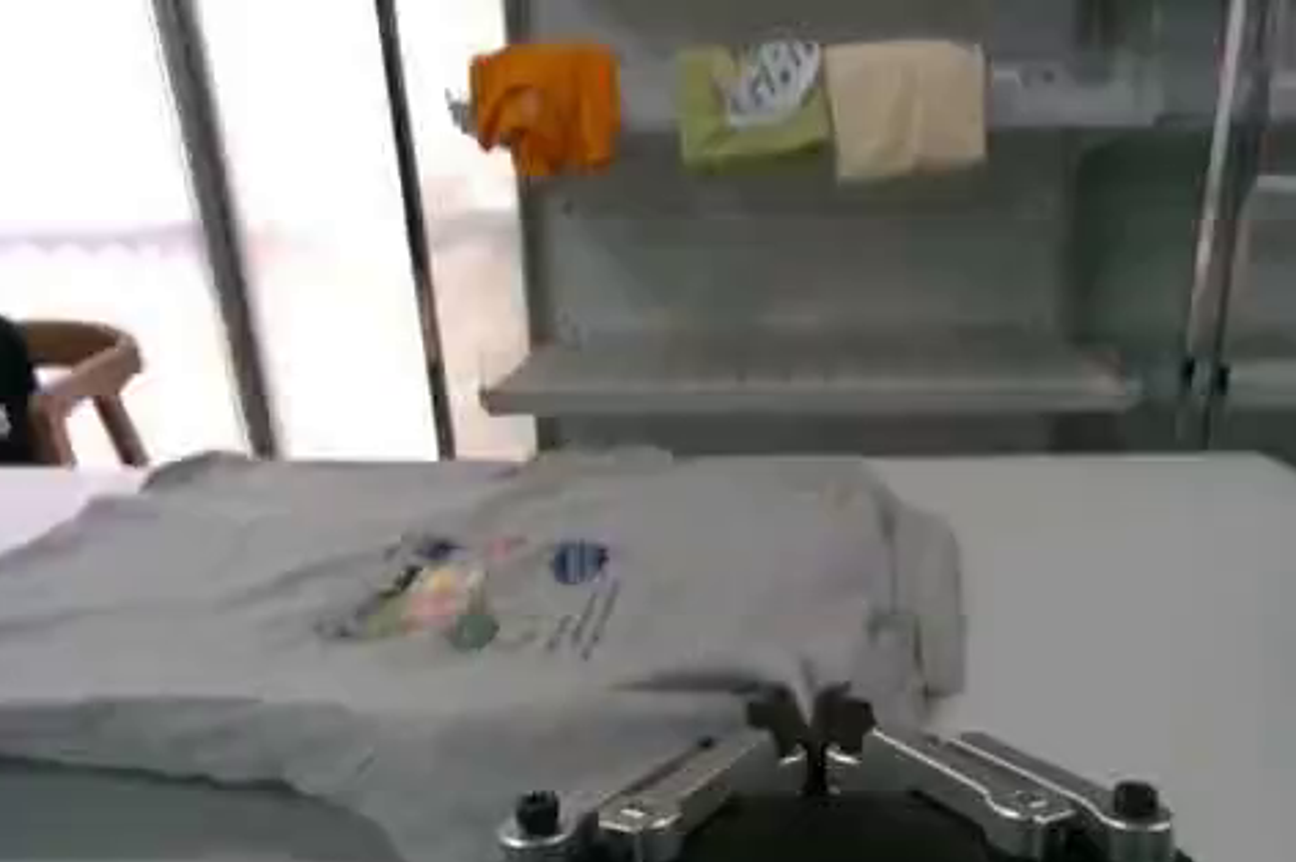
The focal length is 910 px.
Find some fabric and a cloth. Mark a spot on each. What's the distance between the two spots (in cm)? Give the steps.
Fabric: at (545, 91), depth ~ 111.2 cm
Cloth: at (904, 86), depth ~ 111.5 cm
Difference across the image ~ 44.2 cm
Depth difference = 111.5 - 111.2 = 0.3 cm
Total distance = sqrt(difference across the image**2 + depth difference**2) = sqrt(44.2**2 + 0.3**2) = 44.2 cm
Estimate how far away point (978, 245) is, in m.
1.53
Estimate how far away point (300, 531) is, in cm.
58.5
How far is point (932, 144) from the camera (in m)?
1.13
